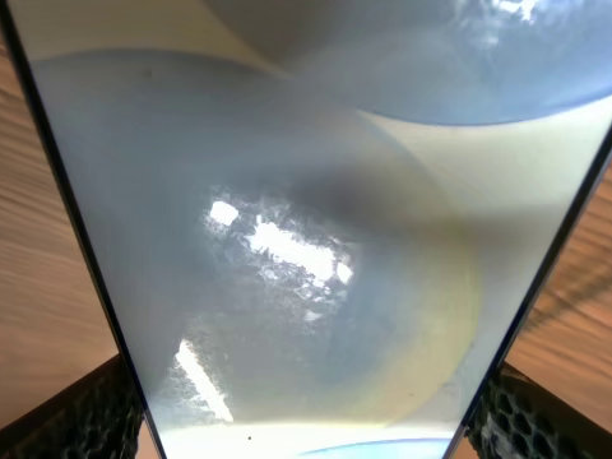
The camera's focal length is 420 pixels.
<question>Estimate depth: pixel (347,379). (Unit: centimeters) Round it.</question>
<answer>Around 8cm.</answer>
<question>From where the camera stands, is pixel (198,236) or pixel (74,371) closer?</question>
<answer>Pixel (198,236).</answer>
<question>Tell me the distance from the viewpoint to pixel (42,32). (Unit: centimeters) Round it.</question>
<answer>Around 5cm.</answer>
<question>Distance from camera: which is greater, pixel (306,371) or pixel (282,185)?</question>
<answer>Pixel (306,371).</answer>
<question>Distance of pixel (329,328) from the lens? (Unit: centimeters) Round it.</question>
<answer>Around 7cm.</answer>
